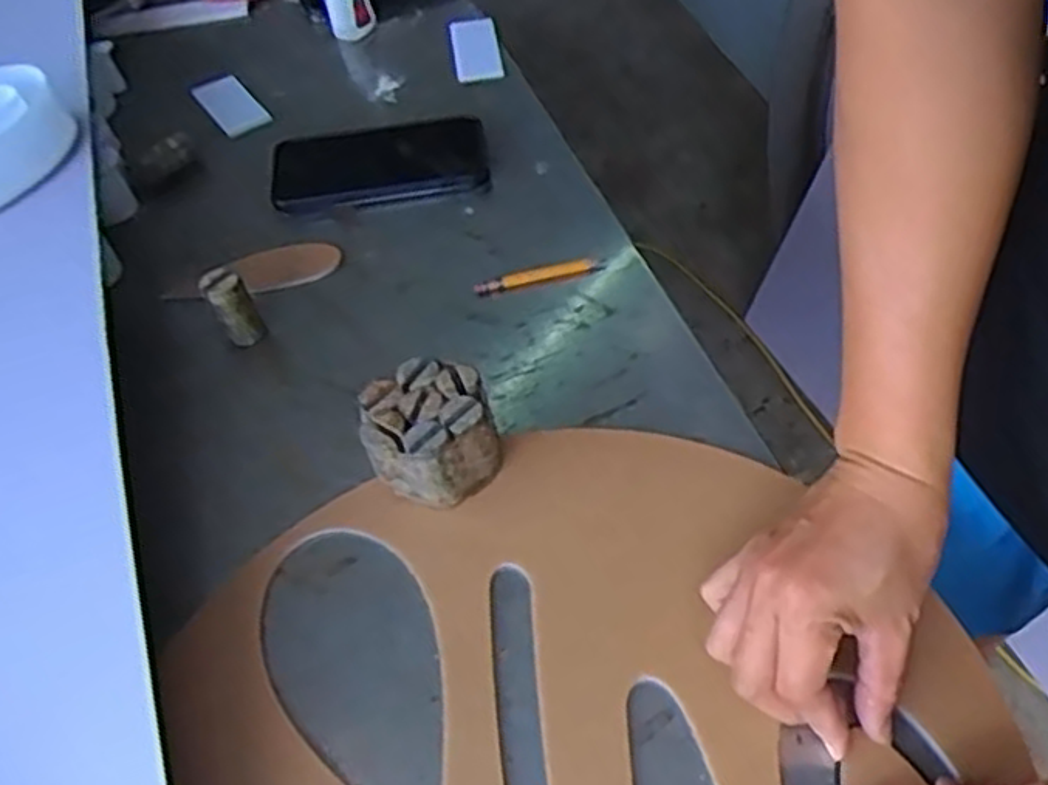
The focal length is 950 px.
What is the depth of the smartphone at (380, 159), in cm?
74.3
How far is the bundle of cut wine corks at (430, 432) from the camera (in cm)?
55.5
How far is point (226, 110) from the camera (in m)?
0.806
